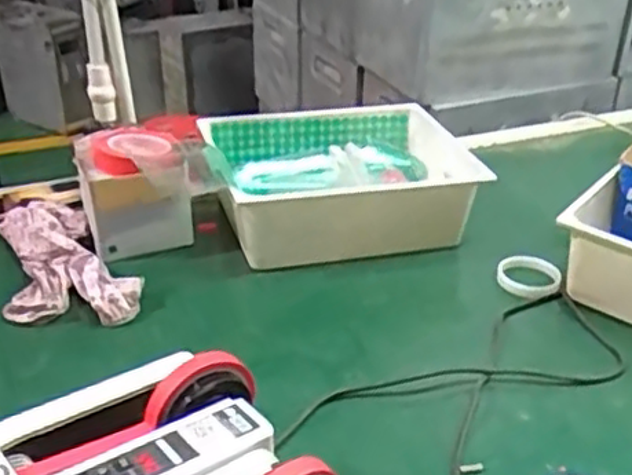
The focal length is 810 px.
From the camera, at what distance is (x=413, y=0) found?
170.9 cm

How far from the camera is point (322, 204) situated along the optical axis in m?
1.060

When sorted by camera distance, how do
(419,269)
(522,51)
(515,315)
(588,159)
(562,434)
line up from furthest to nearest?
(522,51) > (588,159) > (419,269) > (515,315) > (562,434)

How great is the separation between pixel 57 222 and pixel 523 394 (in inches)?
24.80

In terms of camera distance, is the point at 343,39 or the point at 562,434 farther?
the point at 343,39

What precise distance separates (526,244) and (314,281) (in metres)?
0.357

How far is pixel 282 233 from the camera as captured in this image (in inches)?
42.25

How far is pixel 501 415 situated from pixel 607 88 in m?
1.356

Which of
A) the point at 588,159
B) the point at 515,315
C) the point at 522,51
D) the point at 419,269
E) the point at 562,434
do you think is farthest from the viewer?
the point at 522,51

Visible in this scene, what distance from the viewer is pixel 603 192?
3.530ft

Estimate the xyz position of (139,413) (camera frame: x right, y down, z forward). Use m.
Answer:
(-0.142, 0.143, 0.654)

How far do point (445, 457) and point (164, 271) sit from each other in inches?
18.89

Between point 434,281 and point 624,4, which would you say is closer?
point 434,281

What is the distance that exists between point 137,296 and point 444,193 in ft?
1.406

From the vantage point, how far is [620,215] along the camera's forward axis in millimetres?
1098

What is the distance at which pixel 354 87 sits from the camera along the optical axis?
6.549 feet

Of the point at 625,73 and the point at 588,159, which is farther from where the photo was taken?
the point at 625,73

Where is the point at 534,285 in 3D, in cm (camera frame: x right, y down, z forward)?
(30.1, 6.6, 109.2)

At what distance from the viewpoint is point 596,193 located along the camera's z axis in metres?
1.064

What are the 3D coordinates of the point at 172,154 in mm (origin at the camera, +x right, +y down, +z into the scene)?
(-184, -106, 1061)

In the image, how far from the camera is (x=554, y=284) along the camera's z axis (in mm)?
1061

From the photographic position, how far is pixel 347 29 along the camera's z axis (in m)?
1.988

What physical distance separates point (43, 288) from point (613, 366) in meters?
0.685
